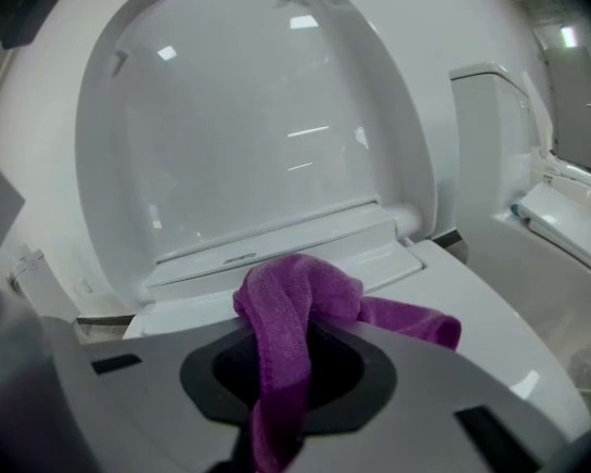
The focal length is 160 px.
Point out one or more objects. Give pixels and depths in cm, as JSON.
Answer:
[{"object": "raised white lid", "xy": [266, 139], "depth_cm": 17.3}]

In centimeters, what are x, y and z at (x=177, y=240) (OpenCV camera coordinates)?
(-16.0, 0.6, 19.3)

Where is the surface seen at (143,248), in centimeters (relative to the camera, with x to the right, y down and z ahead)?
(-20.8, 1.9, 17.6)

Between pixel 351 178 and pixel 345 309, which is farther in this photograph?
pixel 351 178

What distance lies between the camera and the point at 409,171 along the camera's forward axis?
178mm

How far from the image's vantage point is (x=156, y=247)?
18.9 cm

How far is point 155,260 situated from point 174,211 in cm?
8.1

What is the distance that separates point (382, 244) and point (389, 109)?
0.558 ft

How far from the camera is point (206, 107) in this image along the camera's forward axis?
149mm

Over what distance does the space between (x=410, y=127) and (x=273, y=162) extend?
16.9cm

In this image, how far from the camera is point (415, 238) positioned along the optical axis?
0.18 m

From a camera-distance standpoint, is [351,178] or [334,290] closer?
[334,290]

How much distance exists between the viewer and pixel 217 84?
0.14 meters

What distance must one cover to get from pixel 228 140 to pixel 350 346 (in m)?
0.22

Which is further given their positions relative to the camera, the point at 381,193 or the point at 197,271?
the point at 381,193

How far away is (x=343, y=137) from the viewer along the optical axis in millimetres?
182

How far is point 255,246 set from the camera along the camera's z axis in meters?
0.19

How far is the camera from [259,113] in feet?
0.53
